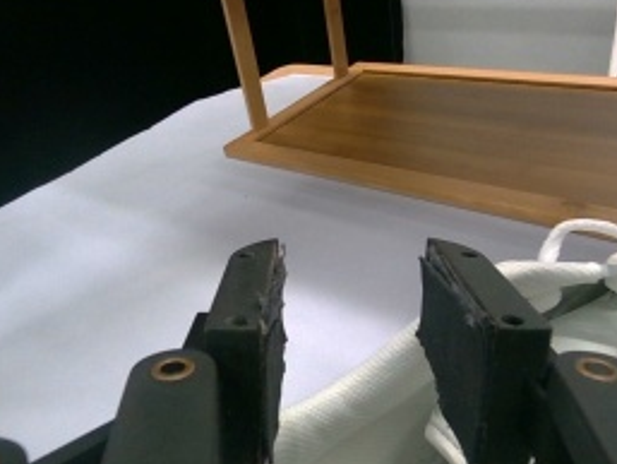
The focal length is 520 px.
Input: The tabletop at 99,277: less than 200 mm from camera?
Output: No
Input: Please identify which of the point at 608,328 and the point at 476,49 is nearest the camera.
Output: The point at 608,328
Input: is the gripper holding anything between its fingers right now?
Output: No, the gap between the two fingers is empty.
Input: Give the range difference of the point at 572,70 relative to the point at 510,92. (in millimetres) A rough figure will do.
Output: Approx. 1267 mm
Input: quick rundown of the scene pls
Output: Two black gripper jaws point out over a surface covered in white. A wooden rack or shelf with upright posts stands toward the back, and a white fabric item with a rope handle sits at the lower right. The background is dark on the left and pale grey on the right.
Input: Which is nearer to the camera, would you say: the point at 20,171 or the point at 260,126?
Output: The point at 260,126
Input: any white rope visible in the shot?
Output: Yes, on the right side.
